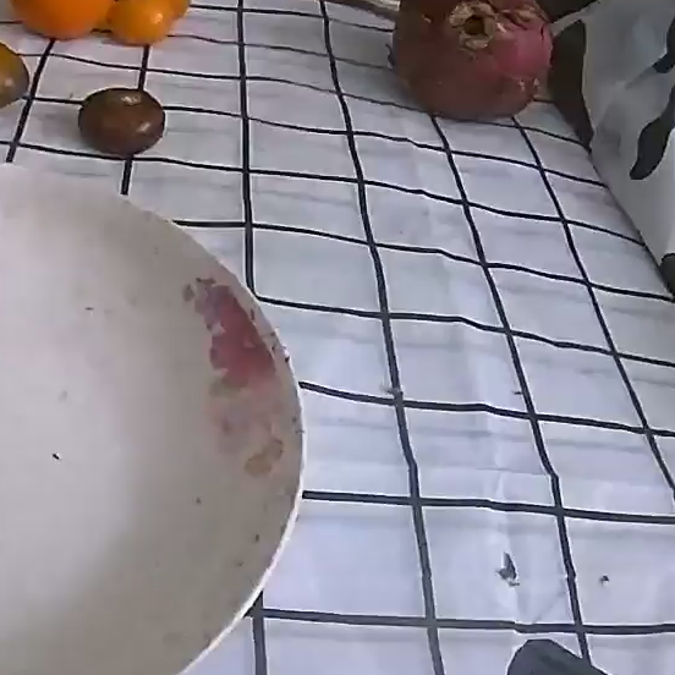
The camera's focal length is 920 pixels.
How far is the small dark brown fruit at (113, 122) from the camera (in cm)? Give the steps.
Real size ≈ 3.4 cm
Opposite edges: (78, 122), (164, 122)
Size in the image = 164 - 78 = 86 px
Depth = focal length · real size / size in the image = 920 · 3.4 / 86 = 36.4 cm
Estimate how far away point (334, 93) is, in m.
0.413
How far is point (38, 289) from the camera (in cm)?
28.2
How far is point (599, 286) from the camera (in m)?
0.347
